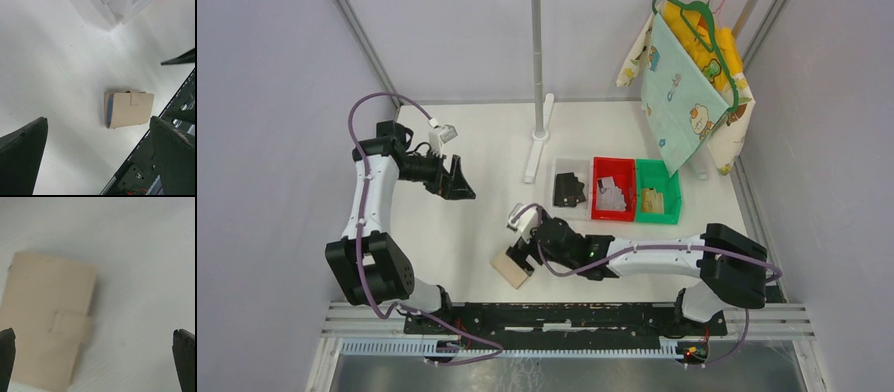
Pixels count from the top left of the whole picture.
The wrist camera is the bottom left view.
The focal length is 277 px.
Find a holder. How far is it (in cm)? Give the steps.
Location: (46, 318)
Endpoints: (29, 385), (61, 257)
Apparent size = sqrt((61 - 29)^2 + (385 - 257)^2) = 132 px
Actual size ≈ 10.4 cm
Depth = focal length * actual size / apparent size = 277 * 10.4 / 132 = 21.8 cm
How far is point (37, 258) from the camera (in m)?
0.226
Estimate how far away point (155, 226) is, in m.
0.266
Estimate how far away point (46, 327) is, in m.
0.218
